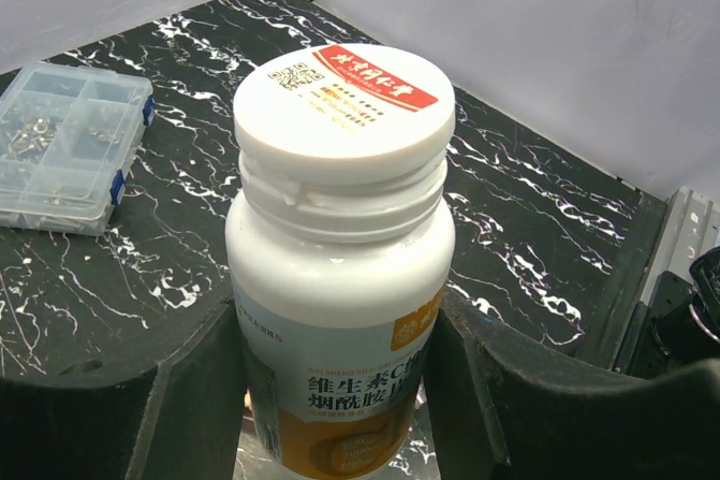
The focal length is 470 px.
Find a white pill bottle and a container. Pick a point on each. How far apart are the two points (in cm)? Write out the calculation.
White pill bottle: pixel (339, 233), depth ≈ 7.8 cm
Container: pixel (33, 176), depth ≈ 42.3 cm
Gap across the image ≈ 28.8 cm
Depth gap = 42.3 − 7.8 = 34.5 cm
Total distance = √(gap across the image² + depth gap²) = √(28.8² + 34.5²) = 44.9 cm
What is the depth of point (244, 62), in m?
0.66
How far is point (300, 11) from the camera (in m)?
0.78
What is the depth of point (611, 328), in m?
0.49
